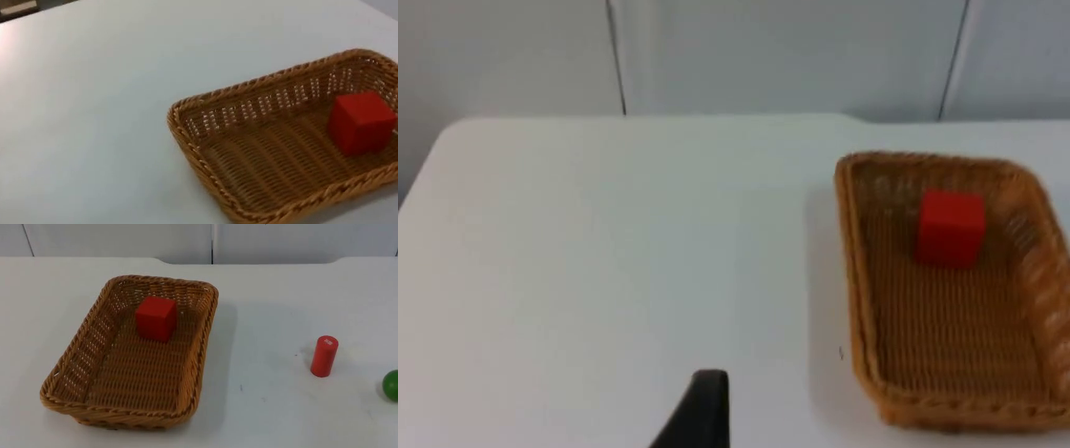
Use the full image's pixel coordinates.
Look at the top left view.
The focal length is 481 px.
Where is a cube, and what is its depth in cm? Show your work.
Position in the image: (362, 122)
Endpoints: (358, 93), (365, 151)
Span in the image = √((365 - 358)² + (151 - 93)²) = 58 px
True span ≈ 6.7 cm
Depth = focal length × true span / span in the image = 481 × 6.7 / 58 = 55.6 cm
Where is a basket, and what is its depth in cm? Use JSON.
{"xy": [263, 159], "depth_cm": 57.3}
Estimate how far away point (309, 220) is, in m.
0.529
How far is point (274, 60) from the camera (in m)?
0.733
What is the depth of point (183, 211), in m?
0.543
